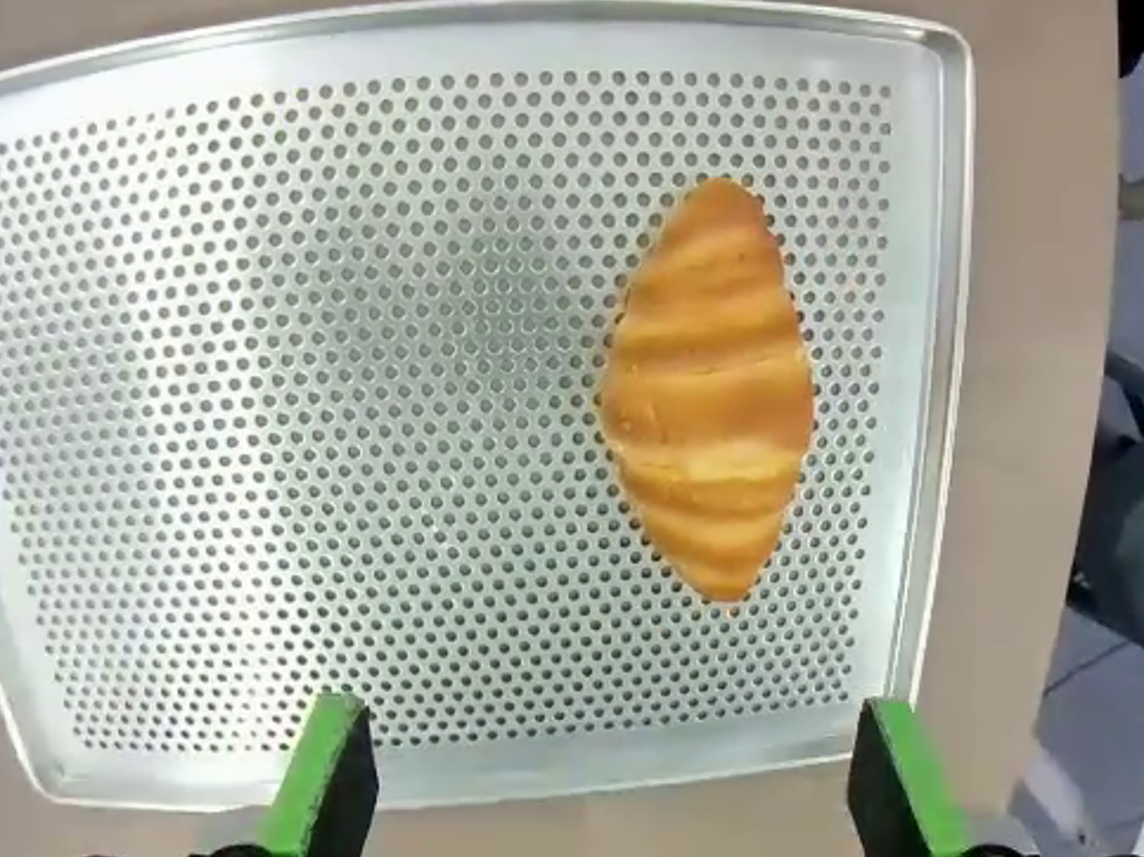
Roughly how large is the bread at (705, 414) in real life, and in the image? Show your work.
Physical size ≈ 14.3 cm
Edges: (705, 181), (705, 597)
Size in the image = 597 - 181 = 416 px
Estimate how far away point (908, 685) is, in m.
0.356
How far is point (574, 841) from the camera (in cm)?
37.3
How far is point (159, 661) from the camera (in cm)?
31.6
